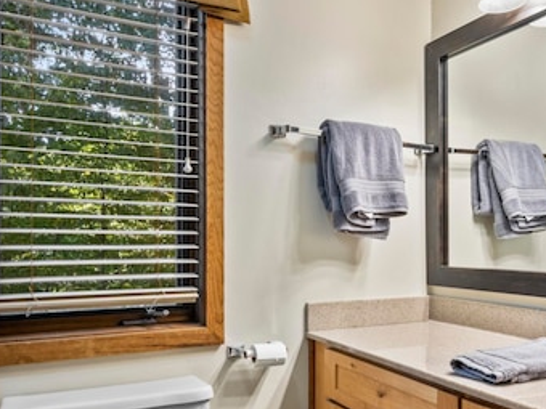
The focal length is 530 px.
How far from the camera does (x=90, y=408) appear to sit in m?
1.37

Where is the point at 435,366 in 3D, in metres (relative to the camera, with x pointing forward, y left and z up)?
(1.28, -0.41, -0.41)

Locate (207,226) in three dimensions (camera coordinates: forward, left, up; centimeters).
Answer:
(172, 20, -8)

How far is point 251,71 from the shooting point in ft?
6.03

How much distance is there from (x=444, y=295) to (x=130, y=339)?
1.17 meters

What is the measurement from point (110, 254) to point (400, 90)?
4.10 feet

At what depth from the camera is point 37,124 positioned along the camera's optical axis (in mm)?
1596

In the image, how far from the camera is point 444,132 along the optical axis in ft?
6.67

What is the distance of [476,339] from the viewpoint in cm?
162

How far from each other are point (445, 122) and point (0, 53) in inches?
59.0

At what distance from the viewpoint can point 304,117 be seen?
74.8 inches

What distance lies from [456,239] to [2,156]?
1.53 metres

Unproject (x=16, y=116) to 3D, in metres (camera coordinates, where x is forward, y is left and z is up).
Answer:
(1.57, 0.70, 0.24)

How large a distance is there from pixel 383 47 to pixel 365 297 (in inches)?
38.3

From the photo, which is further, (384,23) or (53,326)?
(384,23)

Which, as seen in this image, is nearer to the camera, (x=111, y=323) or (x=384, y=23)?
(x=111, y=323)

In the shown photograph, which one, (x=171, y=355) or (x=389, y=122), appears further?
(x=389, y=122)

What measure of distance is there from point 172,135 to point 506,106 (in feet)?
3.79

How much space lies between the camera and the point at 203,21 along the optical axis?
70.2 inches

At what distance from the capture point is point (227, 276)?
5.73 feet

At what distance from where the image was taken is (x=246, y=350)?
169 centimetres
